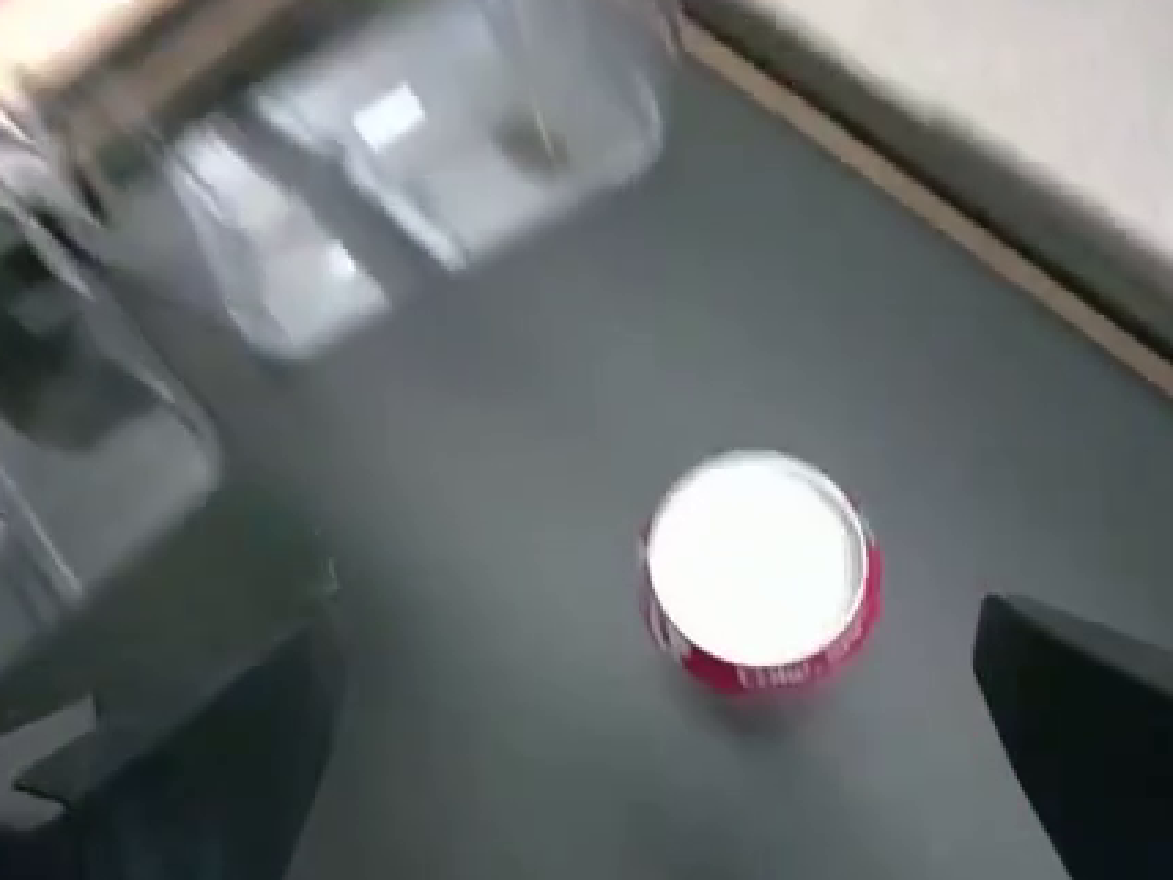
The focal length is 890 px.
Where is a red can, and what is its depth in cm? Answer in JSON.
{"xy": [757, 544], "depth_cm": 22.6}
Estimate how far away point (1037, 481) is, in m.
0.347
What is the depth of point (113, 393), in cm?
41.7
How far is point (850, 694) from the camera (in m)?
0.331
